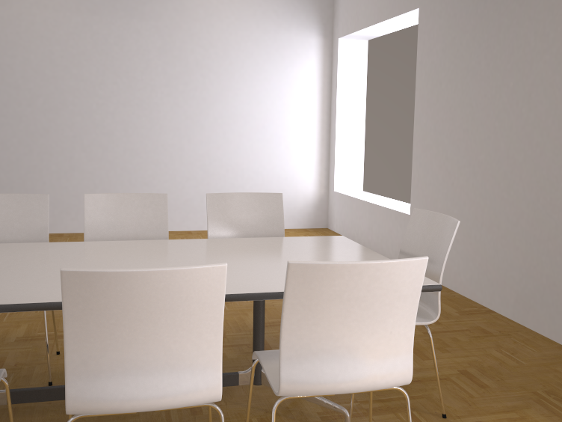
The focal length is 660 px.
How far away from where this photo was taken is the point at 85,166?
8.03 meters

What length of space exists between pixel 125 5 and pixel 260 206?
15.8ft

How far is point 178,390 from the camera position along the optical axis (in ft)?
6.74

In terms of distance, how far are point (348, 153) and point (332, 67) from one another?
1.14 metres

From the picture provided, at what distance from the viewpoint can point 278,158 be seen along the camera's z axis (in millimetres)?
8583

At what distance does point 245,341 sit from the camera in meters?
4.15

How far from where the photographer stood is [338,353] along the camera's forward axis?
85.5 inches

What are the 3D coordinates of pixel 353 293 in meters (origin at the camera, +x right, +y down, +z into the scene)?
(0.23, 0.26, 2.10)

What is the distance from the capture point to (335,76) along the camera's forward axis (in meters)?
8.48

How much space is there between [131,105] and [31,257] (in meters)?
5.27

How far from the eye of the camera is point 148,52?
8.04 metres

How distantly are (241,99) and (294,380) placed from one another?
654cm

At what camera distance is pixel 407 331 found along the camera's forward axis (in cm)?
224

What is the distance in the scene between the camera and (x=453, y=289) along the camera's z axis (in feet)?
18.2

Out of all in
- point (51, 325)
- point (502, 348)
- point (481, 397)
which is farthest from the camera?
point (51, 325)

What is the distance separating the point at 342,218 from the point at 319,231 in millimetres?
441

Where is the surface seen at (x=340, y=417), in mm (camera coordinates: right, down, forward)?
(277, 959, 3084)

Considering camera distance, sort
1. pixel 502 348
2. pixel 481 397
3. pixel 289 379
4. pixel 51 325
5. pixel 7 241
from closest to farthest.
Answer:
pixel 289 379 < pixel 481 397 < pixel 7 241 < pixel 502 348 < pixel 51 325

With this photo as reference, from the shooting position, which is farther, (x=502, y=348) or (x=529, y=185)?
(x=529, y=185)

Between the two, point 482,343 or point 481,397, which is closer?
point 481,397

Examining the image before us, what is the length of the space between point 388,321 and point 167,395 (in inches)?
29.4

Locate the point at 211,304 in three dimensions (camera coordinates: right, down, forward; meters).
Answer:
(-0.21, 0.29, 2.03)

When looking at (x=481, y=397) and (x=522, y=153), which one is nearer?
(x=481, y=397)
